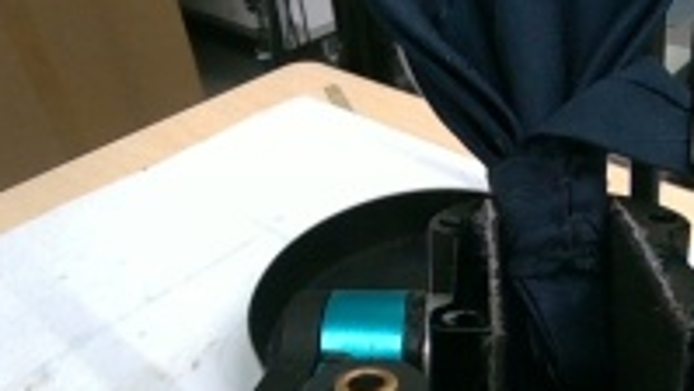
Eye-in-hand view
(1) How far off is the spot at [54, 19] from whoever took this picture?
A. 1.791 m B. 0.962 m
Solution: A
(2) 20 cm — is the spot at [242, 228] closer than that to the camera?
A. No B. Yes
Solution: A
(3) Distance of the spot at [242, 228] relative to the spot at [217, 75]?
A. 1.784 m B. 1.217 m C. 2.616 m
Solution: A
